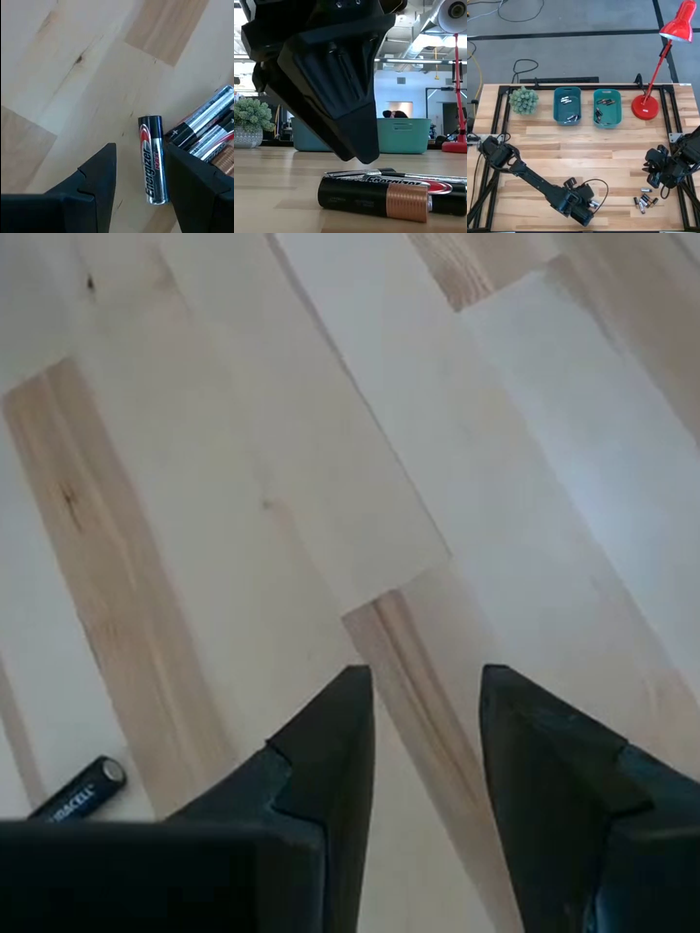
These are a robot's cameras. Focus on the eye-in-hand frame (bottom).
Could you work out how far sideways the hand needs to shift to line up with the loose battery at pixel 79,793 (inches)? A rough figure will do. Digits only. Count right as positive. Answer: -4
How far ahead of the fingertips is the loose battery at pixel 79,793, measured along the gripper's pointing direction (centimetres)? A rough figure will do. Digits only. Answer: 8
